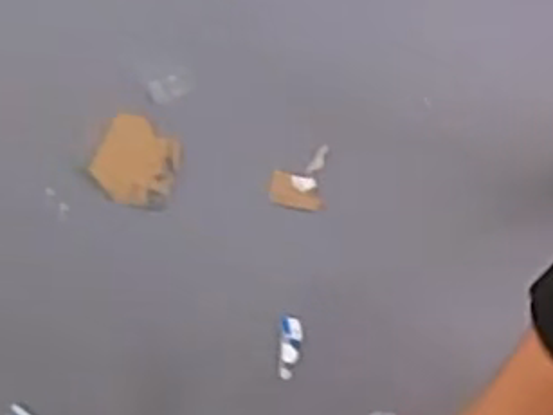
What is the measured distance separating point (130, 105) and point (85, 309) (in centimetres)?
30.1

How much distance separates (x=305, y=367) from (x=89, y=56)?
545 mm

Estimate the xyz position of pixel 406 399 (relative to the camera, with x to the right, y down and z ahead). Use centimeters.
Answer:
(17.7, 26.2, 147.3)

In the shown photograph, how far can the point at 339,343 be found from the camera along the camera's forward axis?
1.50 metres

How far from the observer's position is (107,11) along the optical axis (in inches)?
63.07

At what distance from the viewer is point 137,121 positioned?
157.9 cm

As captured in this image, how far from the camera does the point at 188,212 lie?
154.8 cm

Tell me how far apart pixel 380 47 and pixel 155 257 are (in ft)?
1.49

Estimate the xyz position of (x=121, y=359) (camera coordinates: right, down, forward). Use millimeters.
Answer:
(-215, 212, 1518)

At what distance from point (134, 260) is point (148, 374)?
160 mm

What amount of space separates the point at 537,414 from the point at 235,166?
1.11m

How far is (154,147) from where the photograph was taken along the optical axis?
157.3cm

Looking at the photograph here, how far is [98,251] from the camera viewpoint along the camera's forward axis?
5.048ft

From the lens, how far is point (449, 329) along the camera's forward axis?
1497mm

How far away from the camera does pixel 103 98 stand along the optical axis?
1.58 meters

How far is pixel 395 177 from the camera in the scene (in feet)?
5.11

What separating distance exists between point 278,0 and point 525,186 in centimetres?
45.6

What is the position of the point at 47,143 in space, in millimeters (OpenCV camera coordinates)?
(-326, -91, 1560)
